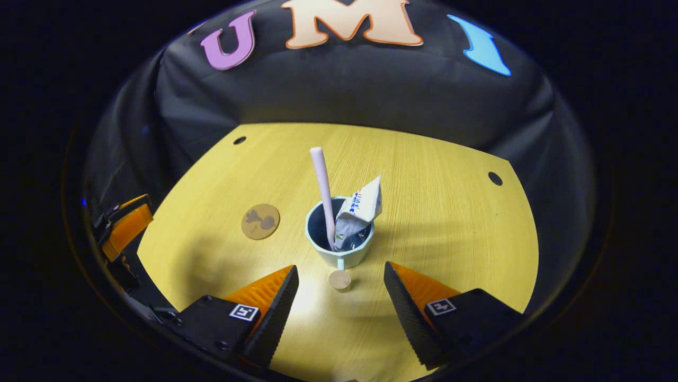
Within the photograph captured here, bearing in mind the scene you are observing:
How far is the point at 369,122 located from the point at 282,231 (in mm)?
456

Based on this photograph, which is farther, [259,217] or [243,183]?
[243,183]

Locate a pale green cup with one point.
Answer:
(347, 259)

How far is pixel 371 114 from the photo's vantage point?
0.481 meters

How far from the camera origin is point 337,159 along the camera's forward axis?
43.0cm

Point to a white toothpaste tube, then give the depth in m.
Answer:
[360,211], 0.134 m

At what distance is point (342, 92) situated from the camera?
1.427 ft

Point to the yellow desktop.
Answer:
(434, 223)

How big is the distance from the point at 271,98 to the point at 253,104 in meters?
0.095

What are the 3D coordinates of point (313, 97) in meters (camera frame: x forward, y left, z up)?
(0.467, 0.084, 0.363)

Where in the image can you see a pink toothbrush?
(322, 185)

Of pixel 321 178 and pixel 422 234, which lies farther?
pixel 422 234

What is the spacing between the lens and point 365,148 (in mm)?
457

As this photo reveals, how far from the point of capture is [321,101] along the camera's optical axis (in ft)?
1.564

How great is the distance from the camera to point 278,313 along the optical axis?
77mm

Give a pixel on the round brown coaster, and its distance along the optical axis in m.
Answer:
(260, 221), 0.311 m

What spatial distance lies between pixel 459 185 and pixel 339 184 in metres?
0.288

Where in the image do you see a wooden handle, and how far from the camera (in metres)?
[339,279], 0.144 metres

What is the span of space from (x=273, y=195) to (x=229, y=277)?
0.221 meters

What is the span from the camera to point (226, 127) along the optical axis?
0.595m

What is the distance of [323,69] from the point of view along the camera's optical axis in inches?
14.58

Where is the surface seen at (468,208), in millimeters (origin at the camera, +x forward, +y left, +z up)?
(288, -276, -32)
